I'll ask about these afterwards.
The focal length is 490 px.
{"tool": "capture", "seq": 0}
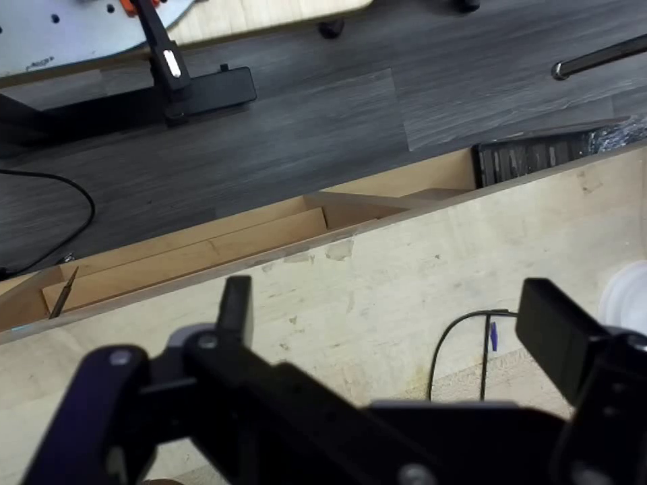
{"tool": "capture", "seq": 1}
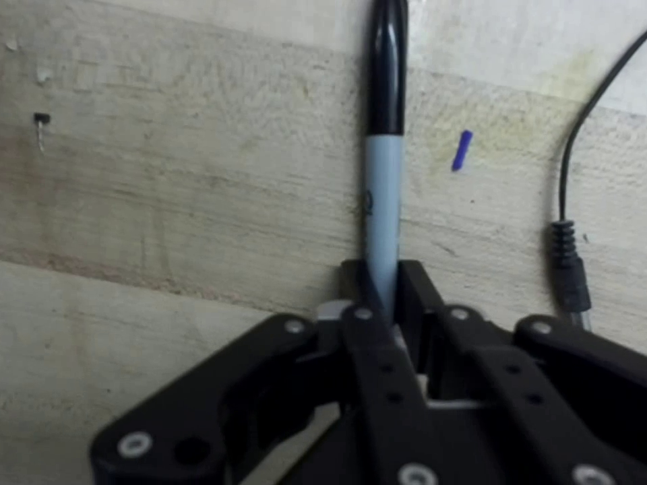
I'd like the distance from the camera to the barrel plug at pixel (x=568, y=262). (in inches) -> Around 6.8 in.
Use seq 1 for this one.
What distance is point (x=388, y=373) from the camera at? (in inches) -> Around 3.8 in.
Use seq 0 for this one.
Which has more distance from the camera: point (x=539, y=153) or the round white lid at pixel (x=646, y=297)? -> Point (x=539, y=153).
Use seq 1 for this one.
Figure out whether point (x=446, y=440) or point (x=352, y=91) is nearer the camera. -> Point (x=446, y=440).
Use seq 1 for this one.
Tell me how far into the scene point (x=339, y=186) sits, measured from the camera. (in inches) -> Around 6.8 in.
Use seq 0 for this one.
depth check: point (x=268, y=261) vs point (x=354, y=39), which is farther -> Point (x=354, y=39).
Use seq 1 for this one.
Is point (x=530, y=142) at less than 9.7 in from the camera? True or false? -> True.
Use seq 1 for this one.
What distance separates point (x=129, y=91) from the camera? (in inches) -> Around 6.4 in.
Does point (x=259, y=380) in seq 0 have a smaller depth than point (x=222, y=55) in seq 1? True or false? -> True.
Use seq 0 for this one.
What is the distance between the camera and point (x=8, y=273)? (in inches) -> Around 44.6 in.
